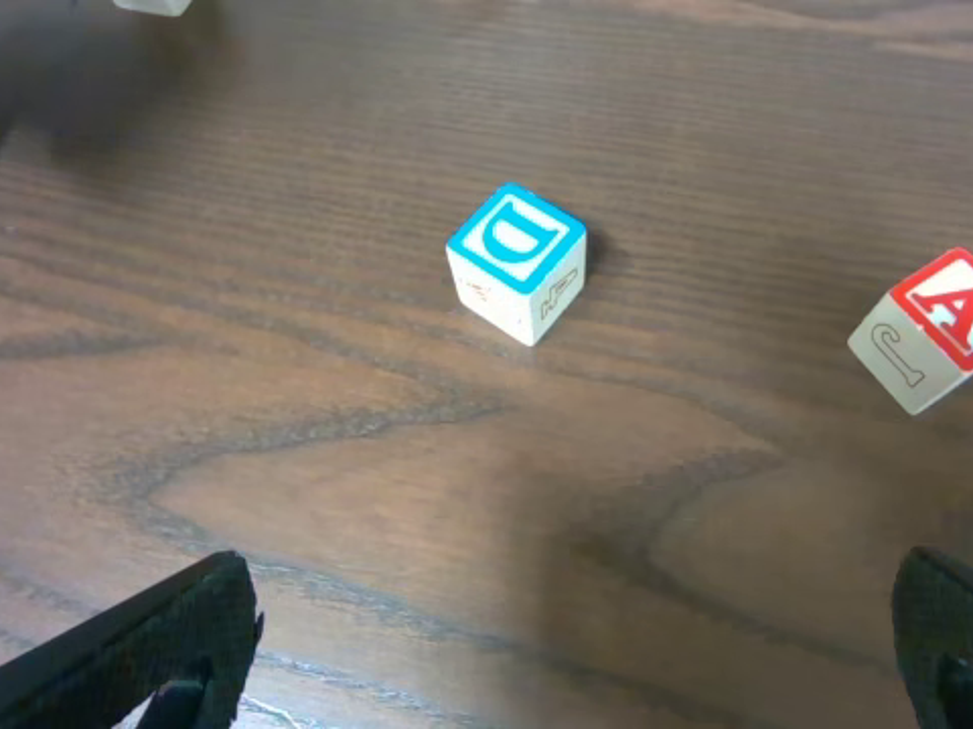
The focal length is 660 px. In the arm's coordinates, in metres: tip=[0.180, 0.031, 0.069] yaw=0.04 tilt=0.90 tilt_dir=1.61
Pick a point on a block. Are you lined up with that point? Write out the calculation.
Block: pixel (949, 316)
Going straight down, the gripper lands at: (566, 643)
Gap right in the picture ≈ 0.101 m
Gap up in the picture ≈ 0.077 m
Picture right, in the arm's axes = (cos(yaw), sin(yaw)) = (cos(0.04), sin(0.04)) = (0.999, 0.040)
Picture up, in the arm's axes = (-sin(yaw), cos(yaw)) = (-0.040, 0.999)
Move = gap right × picture right + gap up × picture up = 0.101 × (0.999, 0.040) + 0.077 × (-0.040, 0.999) = (0.098, 0.081) m
Target = tip + move = (0.180, 0.031) + (0.098, 0.081) = (0.278, 0.112) m
Distance to move = √(0.098² + 0.081²) = 0.127 m
Lined up (within 0.02 m)? 0.127 ≥ 0.02, so no
